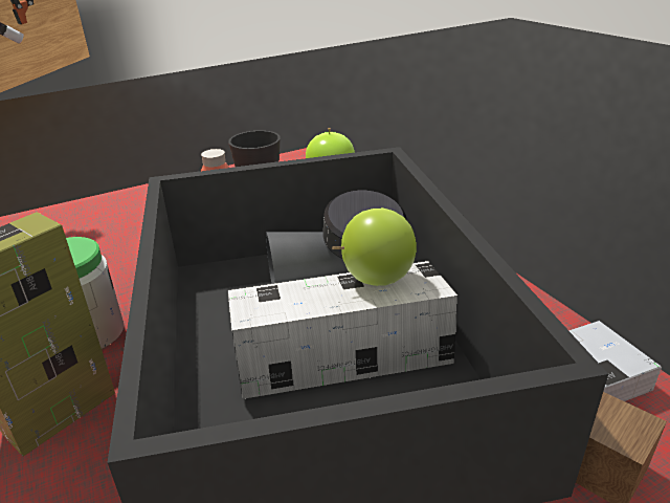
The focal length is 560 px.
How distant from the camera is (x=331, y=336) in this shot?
483 millimetres

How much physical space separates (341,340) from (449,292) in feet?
0.337

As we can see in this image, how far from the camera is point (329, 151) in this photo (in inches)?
33.67

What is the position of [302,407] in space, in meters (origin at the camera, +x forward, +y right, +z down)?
(0.490, -0.029, 0.136)

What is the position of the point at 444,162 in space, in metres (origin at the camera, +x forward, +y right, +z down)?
(2.884, 0.551, -0.447)

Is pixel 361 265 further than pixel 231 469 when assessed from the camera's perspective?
Yes

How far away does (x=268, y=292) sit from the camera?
1.677 feet

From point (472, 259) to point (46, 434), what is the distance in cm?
39.4

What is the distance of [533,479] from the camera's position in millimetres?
397

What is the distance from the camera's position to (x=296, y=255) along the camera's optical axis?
22.90 inches

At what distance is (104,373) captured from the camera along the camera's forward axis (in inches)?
19.40

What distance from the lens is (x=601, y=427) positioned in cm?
41.0

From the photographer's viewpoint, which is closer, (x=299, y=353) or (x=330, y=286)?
(x=299, y=353)

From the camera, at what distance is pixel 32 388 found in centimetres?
43.9

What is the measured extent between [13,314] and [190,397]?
0.168 m

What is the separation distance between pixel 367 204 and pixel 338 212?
34mm
